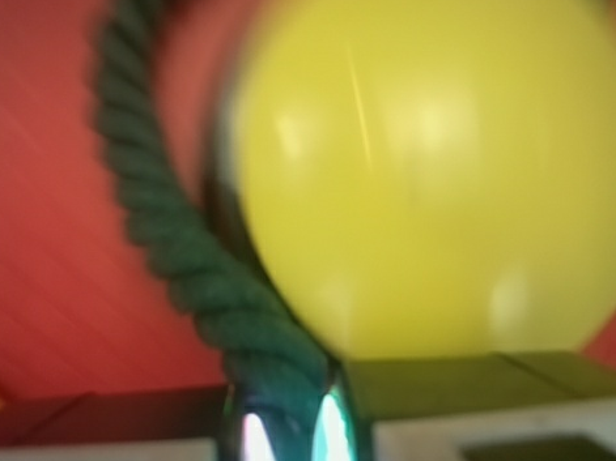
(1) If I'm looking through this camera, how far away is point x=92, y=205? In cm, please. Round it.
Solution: Approx. 9 cm.
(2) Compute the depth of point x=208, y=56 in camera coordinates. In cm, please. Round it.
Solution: Approx. 9 cm.
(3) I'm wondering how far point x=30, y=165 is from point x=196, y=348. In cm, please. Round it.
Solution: Approx. 5 cm.
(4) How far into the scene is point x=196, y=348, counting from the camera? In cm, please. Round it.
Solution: Approx. 9 cm.
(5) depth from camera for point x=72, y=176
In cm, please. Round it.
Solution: Approx. 9 cm.
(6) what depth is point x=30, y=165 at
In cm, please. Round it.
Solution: Approx. 9 cm.
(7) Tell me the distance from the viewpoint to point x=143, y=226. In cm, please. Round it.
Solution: Approx. 8 cm.
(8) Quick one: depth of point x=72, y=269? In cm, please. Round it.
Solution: Approx. 9 cm.
